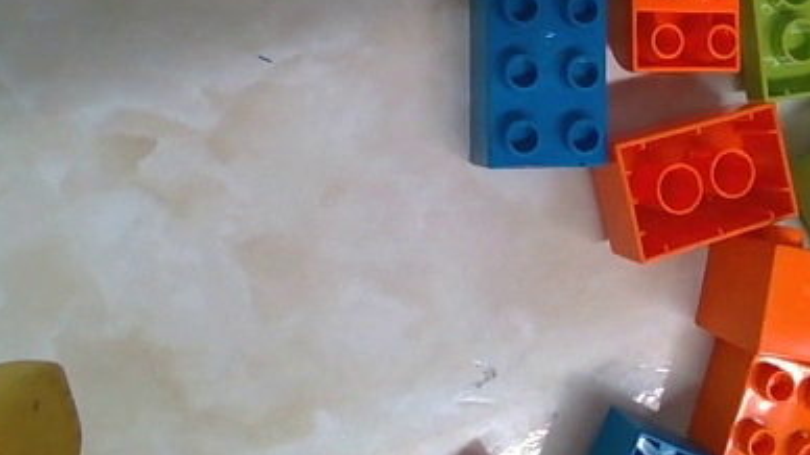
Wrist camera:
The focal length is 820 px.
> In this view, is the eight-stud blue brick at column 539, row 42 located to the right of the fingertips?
Yep
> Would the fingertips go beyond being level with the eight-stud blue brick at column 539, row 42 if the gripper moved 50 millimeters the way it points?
Nope
